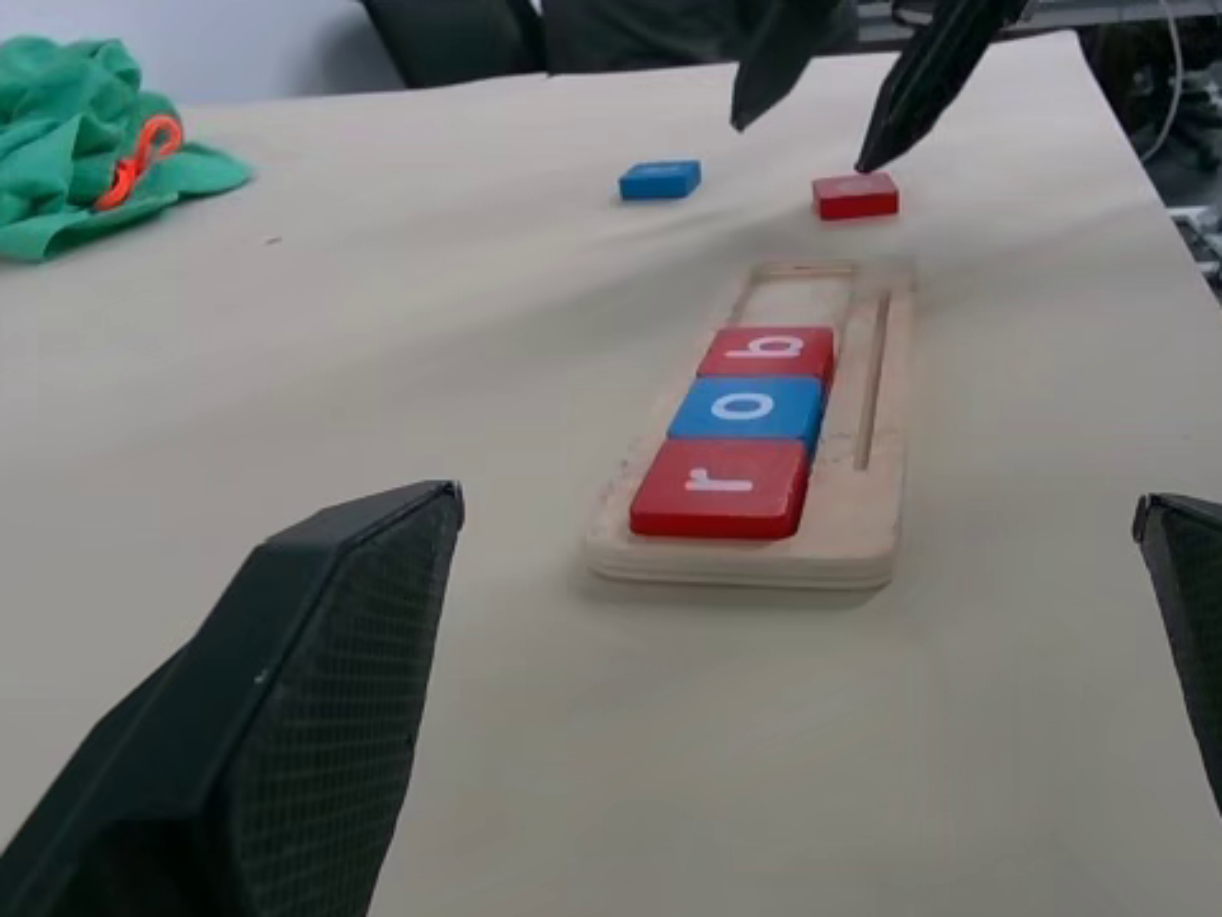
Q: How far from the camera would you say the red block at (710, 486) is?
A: 7.8 inches
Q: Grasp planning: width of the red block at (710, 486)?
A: 1.3 inches
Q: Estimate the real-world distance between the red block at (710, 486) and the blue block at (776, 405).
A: 1.4 inches
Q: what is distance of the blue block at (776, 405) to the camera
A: 9.0 inches
